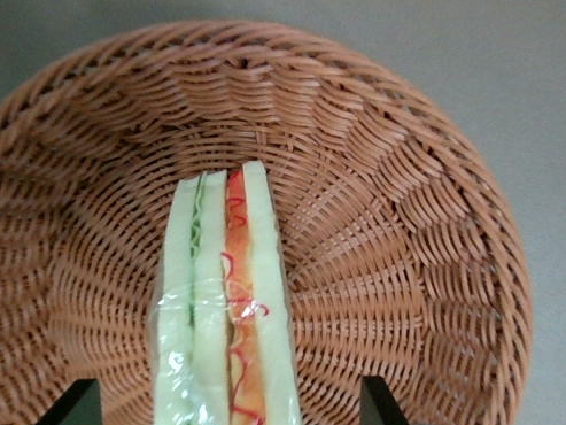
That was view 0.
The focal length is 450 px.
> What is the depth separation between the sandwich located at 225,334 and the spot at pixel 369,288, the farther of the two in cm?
6.8 centimetres
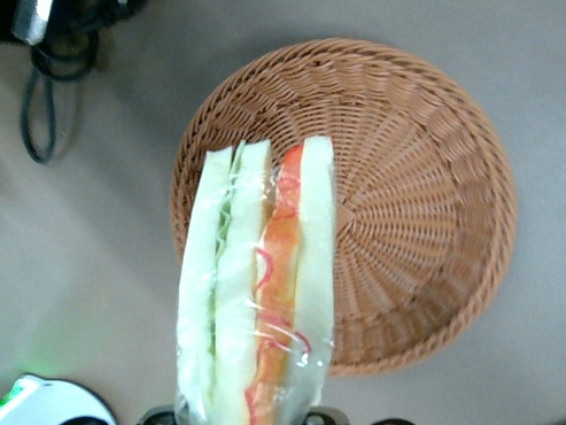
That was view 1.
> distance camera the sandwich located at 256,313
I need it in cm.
11.5 centimetres
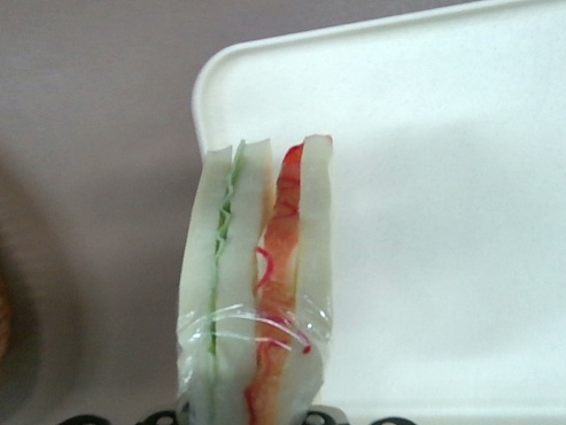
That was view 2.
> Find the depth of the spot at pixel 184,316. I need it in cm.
11.5 centimetres
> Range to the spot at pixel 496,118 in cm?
23.8 centimetres
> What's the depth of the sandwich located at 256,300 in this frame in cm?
11.2 centimetres
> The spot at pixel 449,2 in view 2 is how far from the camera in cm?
22.9 centimetres
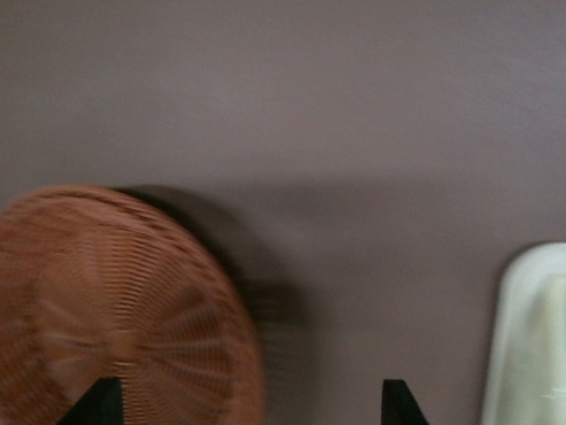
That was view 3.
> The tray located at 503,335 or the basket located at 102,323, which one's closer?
The tray
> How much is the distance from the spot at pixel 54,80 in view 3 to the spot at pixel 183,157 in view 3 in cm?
14.0 centimetres
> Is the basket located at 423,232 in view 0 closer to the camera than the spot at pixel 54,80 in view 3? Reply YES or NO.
YES
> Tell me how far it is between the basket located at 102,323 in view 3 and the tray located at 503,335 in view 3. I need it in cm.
33.7 centimetres
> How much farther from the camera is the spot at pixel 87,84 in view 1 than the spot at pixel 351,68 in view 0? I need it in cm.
27.5 centimetres
